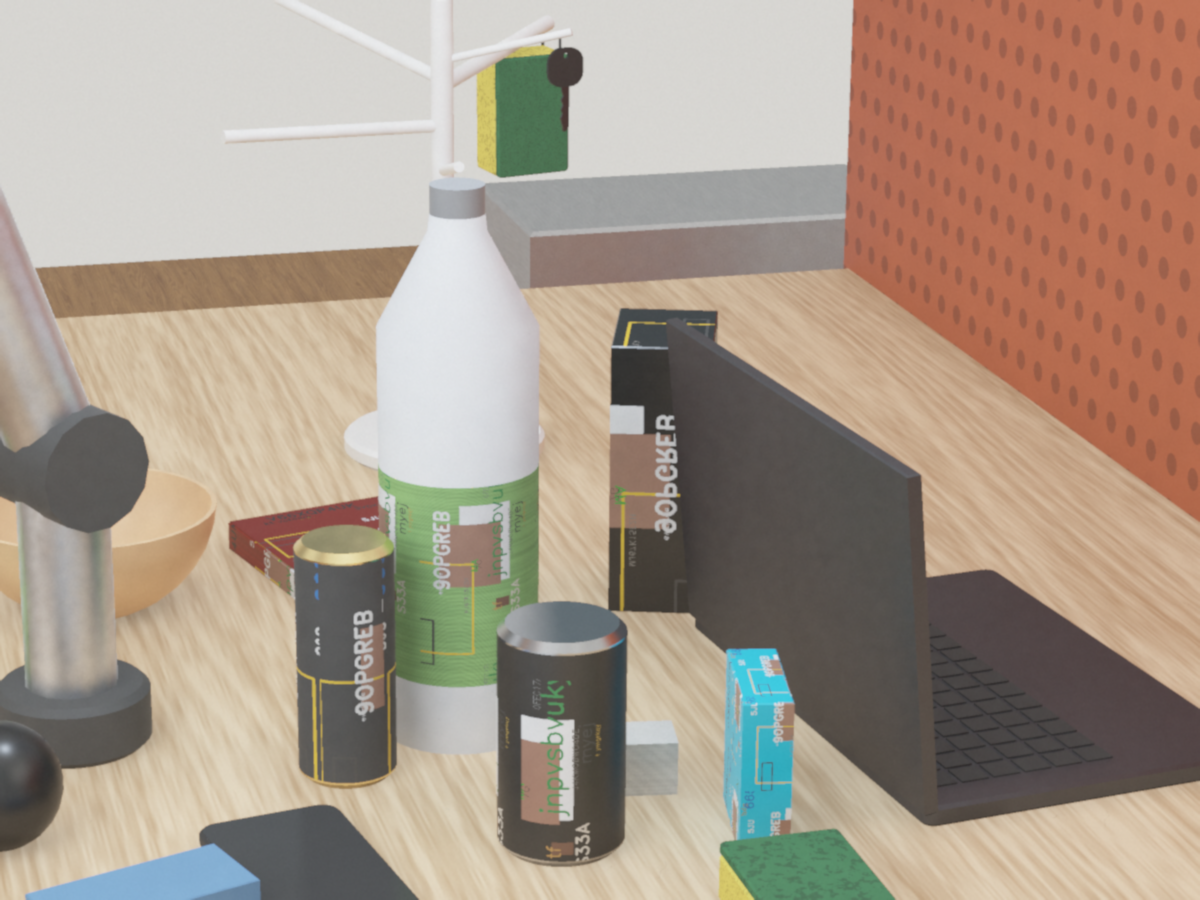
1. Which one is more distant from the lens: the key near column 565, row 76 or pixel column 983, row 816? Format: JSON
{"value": "key near column 565, row 76"}
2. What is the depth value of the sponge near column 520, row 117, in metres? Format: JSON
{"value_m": 2.17}
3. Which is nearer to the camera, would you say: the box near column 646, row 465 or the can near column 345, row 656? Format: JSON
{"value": "can"}
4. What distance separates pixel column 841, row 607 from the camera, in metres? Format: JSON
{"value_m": 1.60}
